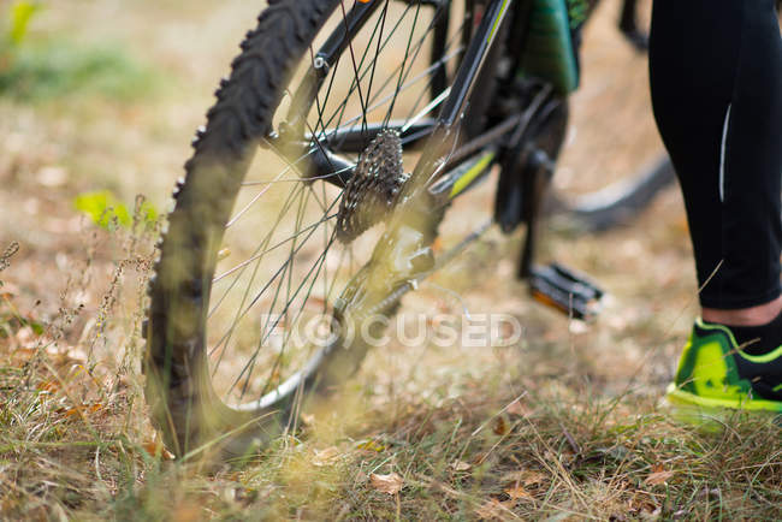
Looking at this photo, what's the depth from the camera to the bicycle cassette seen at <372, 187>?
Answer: It's roughly 85.9 cm from the lens.
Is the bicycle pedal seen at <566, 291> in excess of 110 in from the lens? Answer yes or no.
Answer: No
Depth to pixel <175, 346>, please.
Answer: Close to 76.2 cm.
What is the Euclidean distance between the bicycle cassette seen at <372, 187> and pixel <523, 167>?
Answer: My estimate is 38.4 cm.
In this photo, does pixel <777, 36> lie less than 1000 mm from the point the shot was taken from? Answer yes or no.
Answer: Yes
